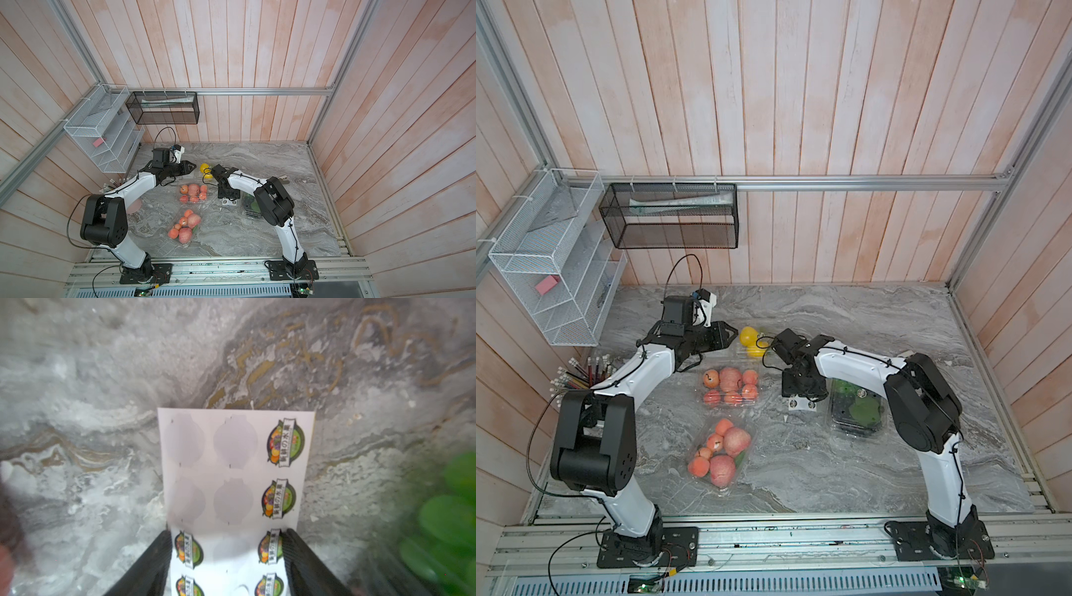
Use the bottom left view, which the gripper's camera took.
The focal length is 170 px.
Report the distance the sticker sheet at pixel (232, 465) lies ahead of the fingertips along the gripper's heading. (Unit: m) -> 0.010 m forward.
Across and up/down, how far is the sticker sheet at pixel (232, 465) from where the TCP is pointing, in m? -> Move 0.001 m to the right and 0.041 m up to align with the sticker sheet at pixel (232, 465).
